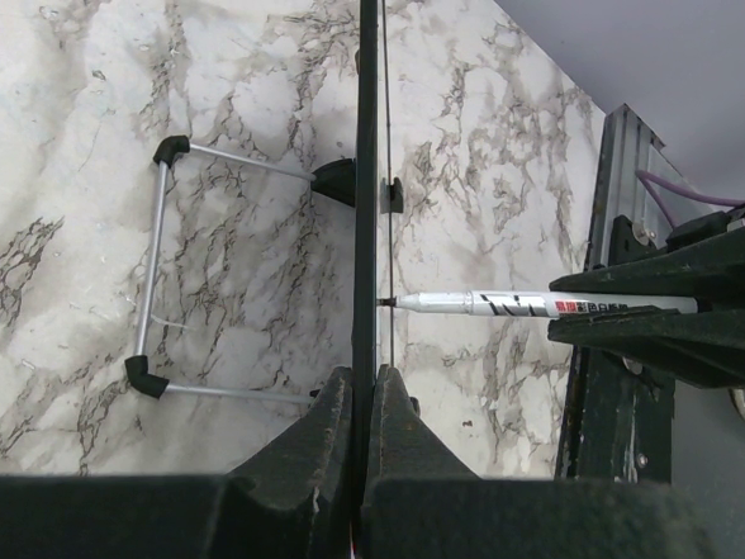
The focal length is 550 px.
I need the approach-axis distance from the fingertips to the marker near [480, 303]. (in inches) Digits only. 2
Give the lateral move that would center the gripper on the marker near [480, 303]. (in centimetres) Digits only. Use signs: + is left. -4
